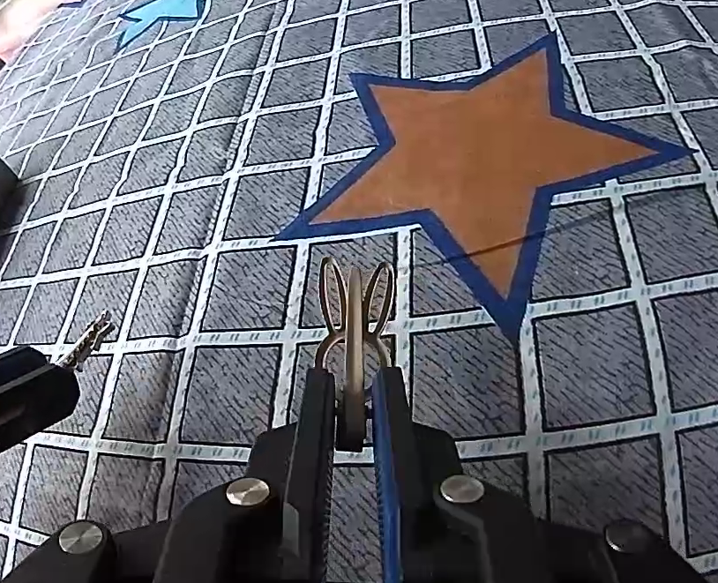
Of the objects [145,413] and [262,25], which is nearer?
[145,413]

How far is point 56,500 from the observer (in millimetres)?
178

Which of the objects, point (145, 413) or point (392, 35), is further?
point (392, 35)

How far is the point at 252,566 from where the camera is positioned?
2.61 inches

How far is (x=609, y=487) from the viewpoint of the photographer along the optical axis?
0.13 m

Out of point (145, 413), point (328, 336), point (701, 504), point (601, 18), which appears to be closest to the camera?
point (701, 504)

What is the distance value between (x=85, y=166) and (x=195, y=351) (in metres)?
0.17

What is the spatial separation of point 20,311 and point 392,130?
0.21m

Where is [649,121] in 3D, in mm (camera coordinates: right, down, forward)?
(119, -67, 191)

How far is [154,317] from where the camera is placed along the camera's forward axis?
21.0 cm

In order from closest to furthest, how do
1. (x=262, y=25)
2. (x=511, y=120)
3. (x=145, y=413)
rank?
(x=145, y=413), (x=511, y=120), (x=262, y=25)

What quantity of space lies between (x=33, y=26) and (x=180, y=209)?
3.272 ft

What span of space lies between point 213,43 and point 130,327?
21.5cm

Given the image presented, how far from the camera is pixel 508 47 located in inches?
9.39

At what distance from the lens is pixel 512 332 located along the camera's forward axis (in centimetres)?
16.5

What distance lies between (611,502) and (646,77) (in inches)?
6.98

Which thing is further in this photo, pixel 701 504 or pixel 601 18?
pixel 601 18

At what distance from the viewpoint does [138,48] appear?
36.9cm

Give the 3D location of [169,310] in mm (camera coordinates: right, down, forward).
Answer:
(-76, 8, 209)

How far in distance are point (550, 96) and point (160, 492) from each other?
21.8 cm

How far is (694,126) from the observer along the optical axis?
7.18 inches

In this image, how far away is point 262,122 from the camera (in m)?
0.26

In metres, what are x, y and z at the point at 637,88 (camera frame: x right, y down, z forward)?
(0.121, -0.085, 0.201)
